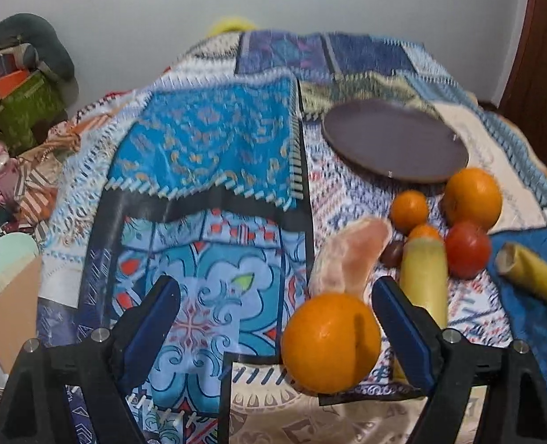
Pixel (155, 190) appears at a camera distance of 10.1 in.
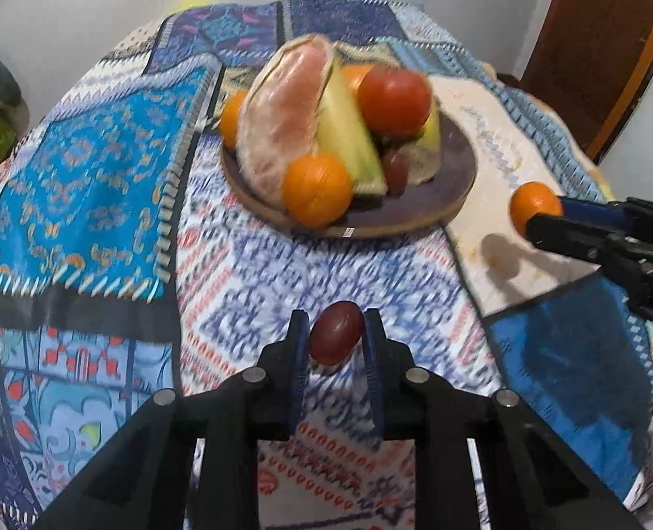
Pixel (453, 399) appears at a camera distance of 2.7 in.
